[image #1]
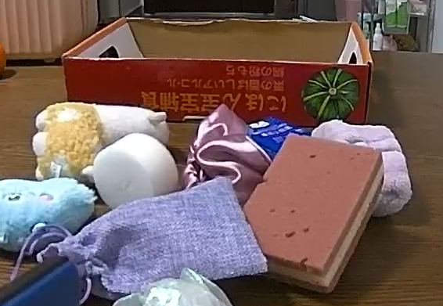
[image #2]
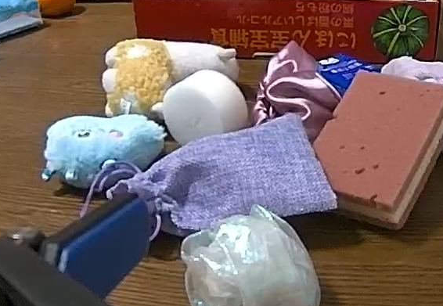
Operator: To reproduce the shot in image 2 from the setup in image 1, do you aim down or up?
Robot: Down.
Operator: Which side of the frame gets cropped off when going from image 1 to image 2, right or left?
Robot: Right.
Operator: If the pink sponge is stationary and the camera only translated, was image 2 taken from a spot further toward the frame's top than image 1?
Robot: No.
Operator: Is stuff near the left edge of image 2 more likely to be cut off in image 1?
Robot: Yes.
